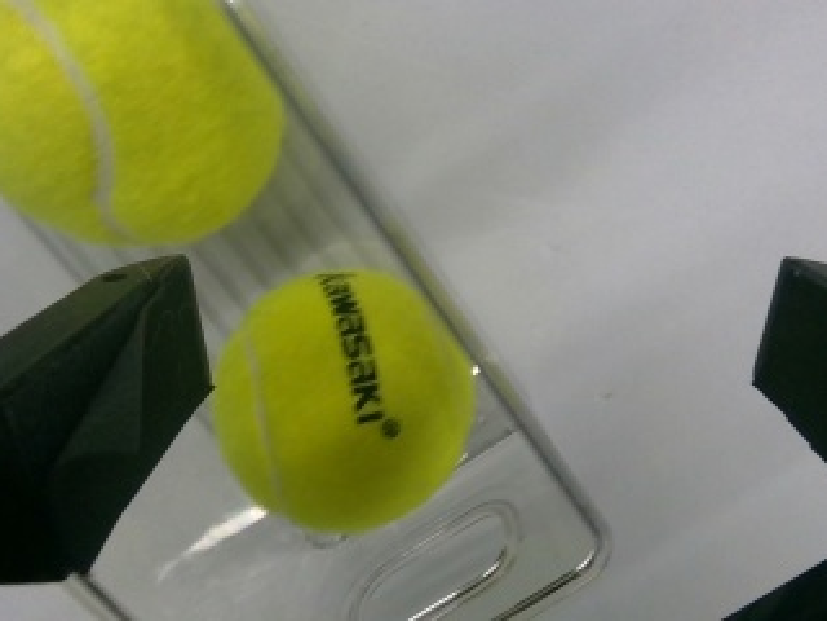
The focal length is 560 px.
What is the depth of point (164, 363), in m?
0.08
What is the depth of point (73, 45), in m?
0.10
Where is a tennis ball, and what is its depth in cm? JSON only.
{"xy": [345, 399], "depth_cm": 11.9}
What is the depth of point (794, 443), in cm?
20.6
